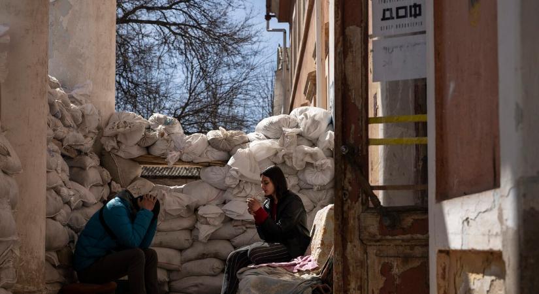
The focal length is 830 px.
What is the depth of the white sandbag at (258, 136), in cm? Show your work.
Edges: (248, 141), (267, 137)
Real span ~ 18.3 cm
Span in the image = sqrt((267 - 248)**2 + (141 - 137)**2) = 19 px
Depth = focal length * real span / span in the image = 830 * 18.3 / 19 = 799.4 cm
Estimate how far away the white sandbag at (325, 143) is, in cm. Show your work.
Edges: (329, 130), (329, 156)
Real span ~ 24.9 cm
Span in the image = 156 - 130 = 26 px
Depth = focal length * real span / span in the image = 830 * 24.9 / 26 = 794.9 cm
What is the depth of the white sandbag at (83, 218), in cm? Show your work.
Edges: (101, 202), (75, 232)
Real span ~ 34.4 cm
Span in the image = sqrt((101 - 75)**2 + (232 - 202)**2) = 40 px
Depth = focal length * real span / span in the image = 830 * 34.4 / 40 = 713.8 cm
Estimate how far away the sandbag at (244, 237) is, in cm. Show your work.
Edges: (230, 242), (258, 234)
Real span ~ 27.7 cm
Span in the image = sqrt((258 - 230)**2 + (242 - 234)**2) = 29 px
Depth = focal length * real span / span in the image = 830 * 27.7 / 29 = 792.8 cm
